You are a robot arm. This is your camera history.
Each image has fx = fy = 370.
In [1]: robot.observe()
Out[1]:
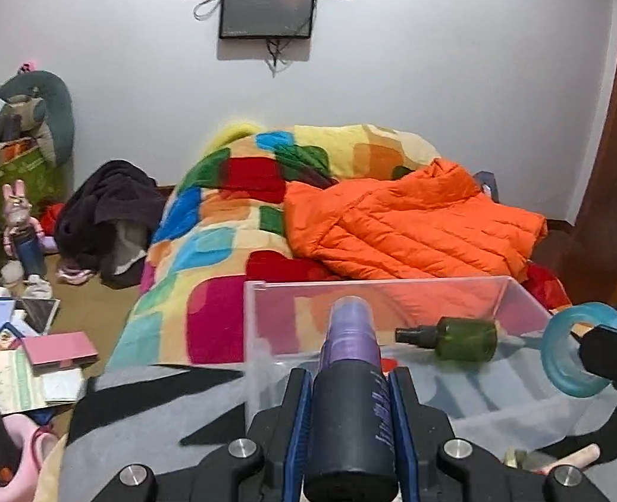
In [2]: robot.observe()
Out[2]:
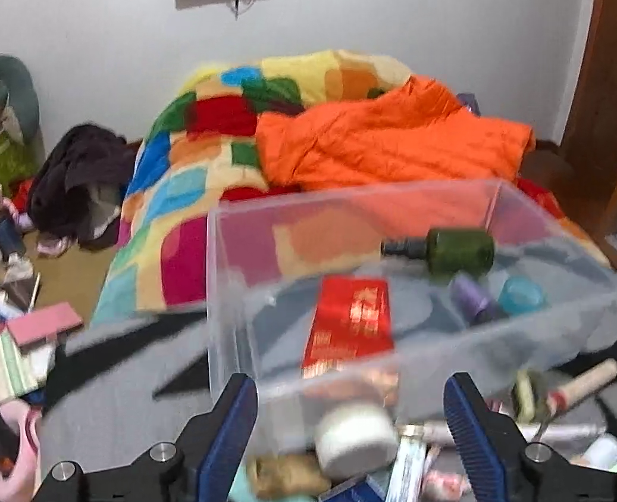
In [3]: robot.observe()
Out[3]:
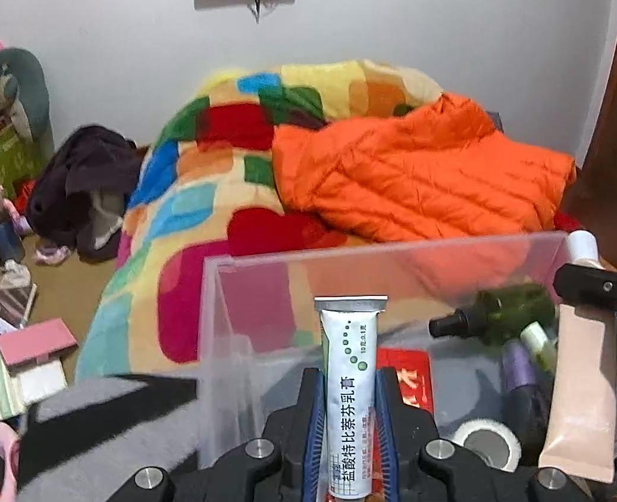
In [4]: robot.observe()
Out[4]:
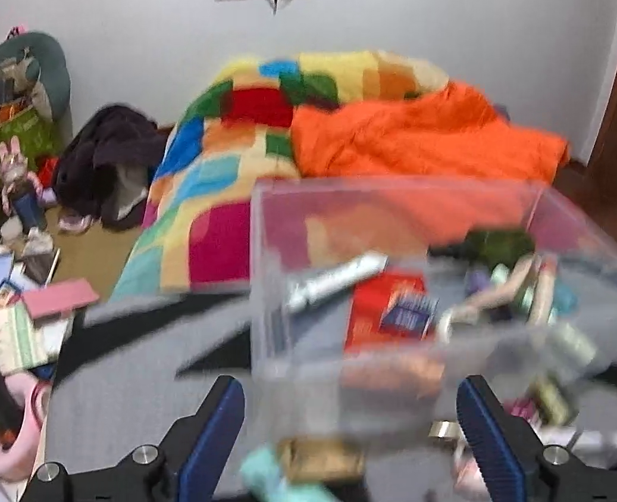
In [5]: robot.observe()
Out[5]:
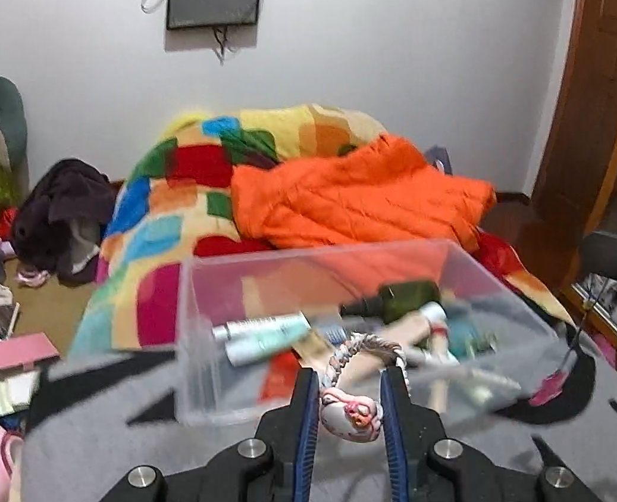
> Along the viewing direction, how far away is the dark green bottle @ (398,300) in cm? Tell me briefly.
Somewhere near 32.2 cm.
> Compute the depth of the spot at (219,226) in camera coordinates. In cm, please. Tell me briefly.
Close to 68.7 cm.
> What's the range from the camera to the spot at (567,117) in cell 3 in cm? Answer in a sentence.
I'd estimate 177.7 cm.
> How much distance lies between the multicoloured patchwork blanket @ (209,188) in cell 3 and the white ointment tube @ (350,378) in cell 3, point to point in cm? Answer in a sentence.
It comes to 53.4 cm.
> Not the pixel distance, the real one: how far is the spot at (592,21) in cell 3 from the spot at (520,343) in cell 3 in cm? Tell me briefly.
Straight line: 238.0 cm.
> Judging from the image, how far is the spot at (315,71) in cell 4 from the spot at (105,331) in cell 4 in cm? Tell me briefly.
78.9 cm
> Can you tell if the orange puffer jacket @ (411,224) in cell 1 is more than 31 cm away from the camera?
yes
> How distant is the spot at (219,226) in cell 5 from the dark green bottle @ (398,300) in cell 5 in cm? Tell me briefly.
Looks like 45.3 cm.
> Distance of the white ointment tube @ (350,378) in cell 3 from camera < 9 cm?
no
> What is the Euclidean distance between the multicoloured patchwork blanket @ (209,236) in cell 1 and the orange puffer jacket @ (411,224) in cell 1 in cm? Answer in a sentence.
My estimate is 38.1 cm.
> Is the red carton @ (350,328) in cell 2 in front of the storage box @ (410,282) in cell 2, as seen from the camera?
yes
